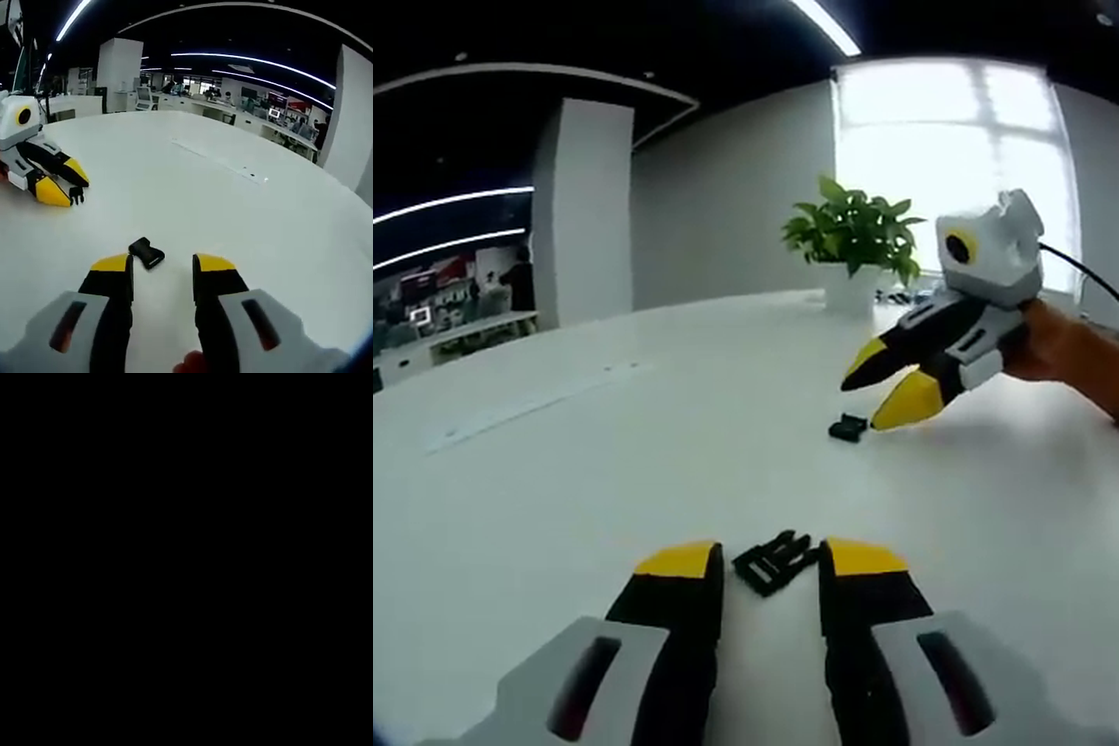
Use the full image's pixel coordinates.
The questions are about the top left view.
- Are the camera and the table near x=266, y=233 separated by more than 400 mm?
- no
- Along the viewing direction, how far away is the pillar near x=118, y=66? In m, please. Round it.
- Around 3.34 m.
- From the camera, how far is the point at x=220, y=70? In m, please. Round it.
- Close to 4.42 m.
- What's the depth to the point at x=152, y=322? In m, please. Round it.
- Looks like 0.09 m.
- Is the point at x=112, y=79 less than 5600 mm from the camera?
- yes
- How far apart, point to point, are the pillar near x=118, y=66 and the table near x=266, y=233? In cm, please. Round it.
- approx 499 cm
